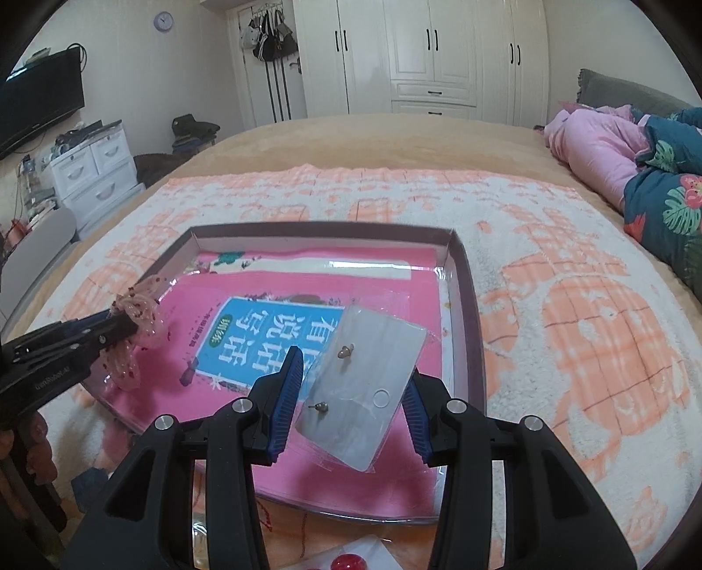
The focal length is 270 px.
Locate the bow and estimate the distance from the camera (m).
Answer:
[144, 307], 0.151 m

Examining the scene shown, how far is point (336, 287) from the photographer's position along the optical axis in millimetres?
238

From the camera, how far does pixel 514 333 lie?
0.180m

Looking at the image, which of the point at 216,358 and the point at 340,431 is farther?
the point at 216,358

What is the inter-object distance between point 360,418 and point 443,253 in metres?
0.188

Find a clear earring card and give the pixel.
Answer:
[377, 333]

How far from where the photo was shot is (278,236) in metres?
0.275

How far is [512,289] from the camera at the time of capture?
0.214 meters

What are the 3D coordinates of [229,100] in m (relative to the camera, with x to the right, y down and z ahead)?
(-1.369, -2.157, 2.315)

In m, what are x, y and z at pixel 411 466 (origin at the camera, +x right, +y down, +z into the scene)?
(0.035, 0.099, 0.123)

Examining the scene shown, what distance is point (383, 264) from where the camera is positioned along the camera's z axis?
25.5cm

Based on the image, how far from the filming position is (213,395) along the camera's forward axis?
6.52 inches

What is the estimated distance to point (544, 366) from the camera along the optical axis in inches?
6.07

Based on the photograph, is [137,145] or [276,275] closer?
[276,275]

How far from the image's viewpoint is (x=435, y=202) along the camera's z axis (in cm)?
34.1

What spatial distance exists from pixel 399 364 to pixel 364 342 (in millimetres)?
17

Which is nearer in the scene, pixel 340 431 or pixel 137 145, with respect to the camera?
pixel 340 431

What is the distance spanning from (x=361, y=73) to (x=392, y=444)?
8.614ft

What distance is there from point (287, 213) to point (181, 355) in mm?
237
